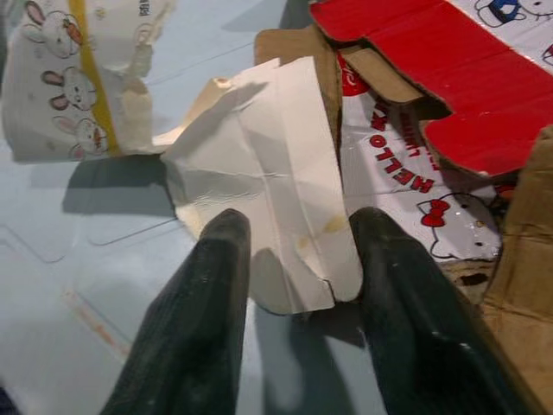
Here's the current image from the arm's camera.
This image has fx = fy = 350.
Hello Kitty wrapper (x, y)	406,173
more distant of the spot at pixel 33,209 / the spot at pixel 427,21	The spot at pixel 33,209.
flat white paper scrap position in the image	269,164
